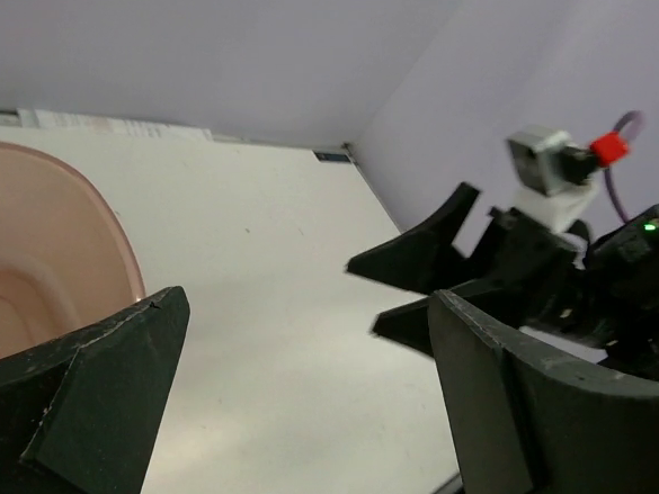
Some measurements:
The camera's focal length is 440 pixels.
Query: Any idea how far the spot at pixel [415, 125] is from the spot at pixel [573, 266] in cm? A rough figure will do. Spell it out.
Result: Seventy-eight centimetres.
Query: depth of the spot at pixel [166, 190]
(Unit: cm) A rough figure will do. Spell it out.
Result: Seventy-one centimetres.
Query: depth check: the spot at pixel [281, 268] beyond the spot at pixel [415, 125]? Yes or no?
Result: No.
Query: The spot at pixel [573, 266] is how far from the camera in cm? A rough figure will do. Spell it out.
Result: Thirty centimetres.
